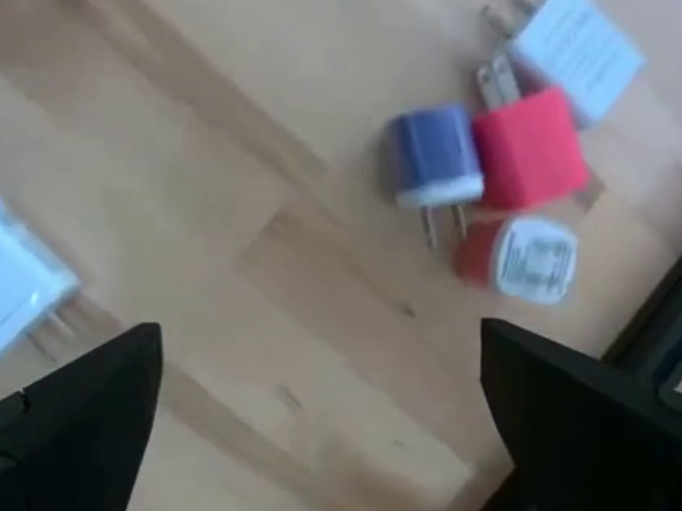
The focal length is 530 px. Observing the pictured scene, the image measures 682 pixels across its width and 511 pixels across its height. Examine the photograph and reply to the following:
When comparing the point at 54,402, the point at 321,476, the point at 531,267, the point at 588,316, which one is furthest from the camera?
the point at 588,316

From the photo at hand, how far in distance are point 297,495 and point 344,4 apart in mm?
202

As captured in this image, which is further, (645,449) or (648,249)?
(648,249)

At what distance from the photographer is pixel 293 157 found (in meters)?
0.21

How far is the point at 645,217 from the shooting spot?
9.84 inches

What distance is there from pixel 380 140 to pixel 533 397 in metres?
0.15

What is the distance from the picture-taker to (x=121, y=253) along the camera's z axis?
19.9 centimetres

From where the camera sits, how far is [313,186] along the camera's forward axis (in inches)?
8.48

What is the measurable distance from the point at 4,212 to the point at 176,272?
0.217 feet

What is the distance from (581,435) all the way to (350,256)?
14.5cm

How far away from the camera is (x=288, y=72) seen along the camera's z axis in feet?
0.69

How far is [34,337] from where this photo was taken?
0.19 metres

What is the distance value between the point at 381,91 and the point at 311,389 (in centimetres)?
12.5

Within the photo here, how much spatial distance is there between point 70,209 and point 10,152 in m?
0.03

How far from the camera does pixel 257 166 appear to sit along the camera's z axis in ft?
0.69

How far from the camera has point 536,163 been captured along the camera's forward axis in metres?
0.20

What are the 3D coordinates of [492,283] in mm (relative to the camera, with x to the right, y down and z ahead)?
(55, 10, 201)

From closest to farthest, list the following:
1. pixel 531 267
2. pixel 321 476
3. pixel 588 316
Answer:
1. pixel 531 267
2. pixel 321 476
3. pixel 588 316

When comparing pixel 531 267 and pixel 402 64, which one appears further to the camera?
pixel 402 64

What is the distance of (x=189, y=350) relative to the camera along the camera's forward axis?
206 mm

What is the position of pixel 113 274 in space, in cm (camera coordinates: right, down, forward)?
(-8.9, 0.7, 19.8)

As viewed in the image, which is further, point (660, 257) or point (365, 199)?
point (660, 257)

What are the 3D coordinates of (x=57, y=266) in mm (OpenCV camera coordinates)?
(-103, 4, 183)
